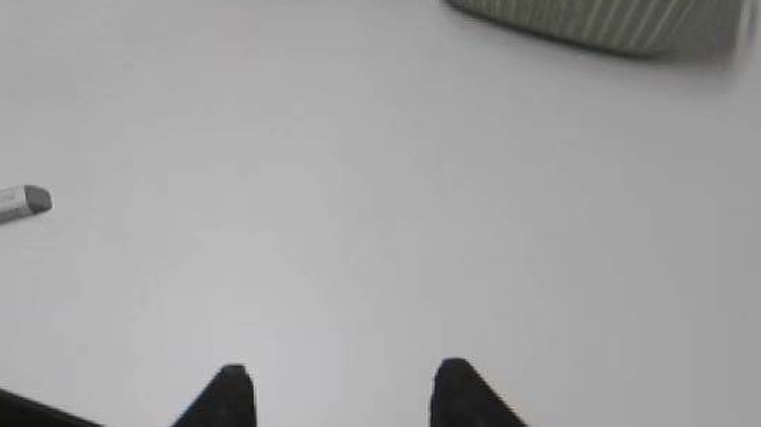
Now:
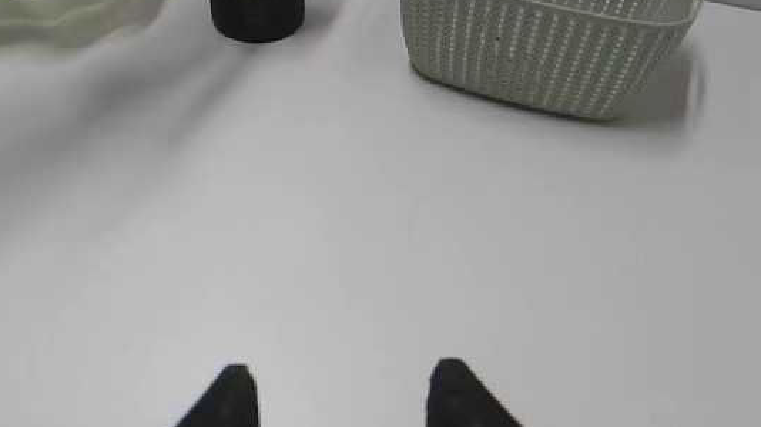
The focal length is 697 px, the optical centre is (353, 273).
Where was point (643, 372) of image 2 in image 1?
[680, 329]
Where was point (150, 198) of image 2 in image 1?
[166, 141]
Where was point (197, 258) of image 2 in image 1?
[216, 205]
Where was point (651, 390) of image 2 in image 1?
[688, 348]
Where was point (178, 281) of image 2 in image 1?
[197, 229]
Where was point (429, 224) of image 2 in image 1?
[458, 169]
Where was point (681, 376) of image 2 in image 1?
[721, 334]
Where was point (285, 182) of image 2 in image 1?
[307, 124]
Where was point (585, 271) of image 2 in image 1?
[622, 220]
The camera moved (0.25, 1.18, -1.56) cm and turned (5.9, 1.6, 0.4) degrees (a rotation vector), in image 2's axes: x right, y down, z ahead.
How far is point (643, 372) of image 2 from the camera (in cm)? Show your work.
Same point in image 1: (680, 329)
Lens distortion: small
Corrected for the turn = (680, 329) rotated by (-5.9, -1.6, -0.4) degrees = (661, 399)
Disparity in y = 399 - 372 = 27 px
Pixels from centre = 399 - 273 = 126 px
Depth = (focal length * move down - pixels from centre * move ahead) / disparity = (697 * 1.18 - 126 * (-1.56)) / 27 = (822.46 - (-196.56)) / 27 = 1019.02 / 27 = 37.7 cm
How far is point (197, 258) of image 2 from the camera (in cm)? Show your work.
Same point in image 1: (216, 205)
Lens distortion: small
Corrected for the turn = (216, 205) rotated by (-5.9, -1.6, -0.4) degrees = (196, 278)
Disparity in y = 278 - 258 = 20 px
Pixels from centre = 278 - 273 = 5 px
Depth = (focal length * move down - pixels from centre * move ahead) / disparity = (697 * 1.18 - 5 * (-1.56)) / 20 = (822.46 - (-7.8)) / 20 = 830.26 / 20 = 41.5 cm
